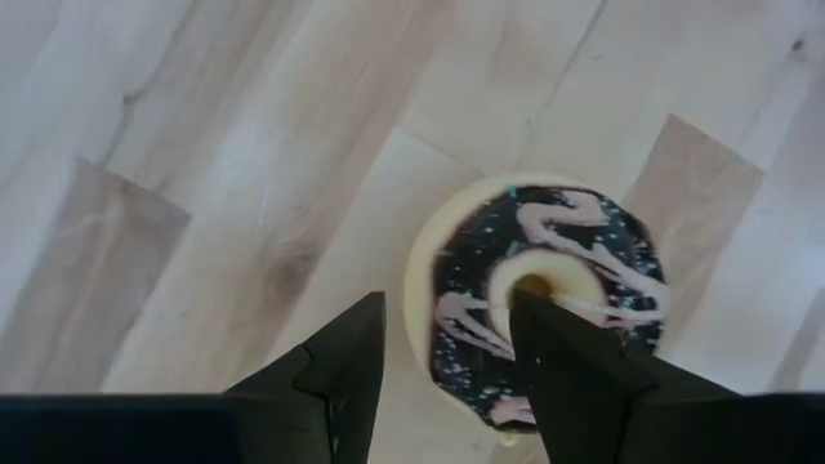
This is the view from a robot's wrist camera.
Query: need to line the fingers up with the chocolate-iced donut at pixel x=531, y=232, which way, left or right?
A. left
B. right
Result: B
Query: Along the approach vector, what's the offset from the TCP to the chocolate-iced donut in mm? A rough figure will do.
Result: 17 millimeters
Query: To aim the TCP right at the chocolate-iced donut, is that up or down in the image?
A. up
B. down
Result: A
